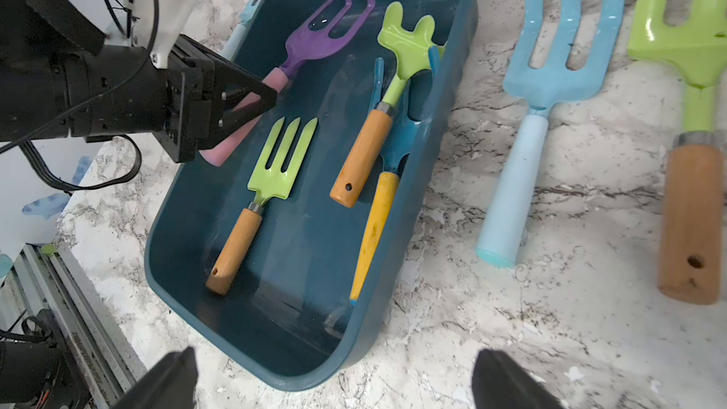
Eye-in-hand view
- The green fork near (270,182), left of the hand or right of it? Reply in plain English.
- To reach the green fork near (270,182), the hand has to go left.
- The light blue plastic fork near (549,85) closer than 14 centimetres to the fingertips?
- No
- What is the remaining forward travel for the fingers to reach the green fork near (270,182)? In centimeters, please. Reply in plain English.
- The fingertips would draw level with the green fork near (270,182) after a forward move of 26.7 centimetres.
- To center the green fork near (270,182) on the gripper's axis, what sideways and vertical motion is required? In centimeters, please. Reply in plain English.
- Aligning the claw with the green fork near (270,182) in the gripper frame takes 5.9 centimetres left and 8.8 centimetres down.
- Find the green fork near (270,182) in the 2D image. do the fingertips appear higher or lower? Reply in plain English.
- In the 2D image, the fingertips appear lower than the green fork near (270,182).
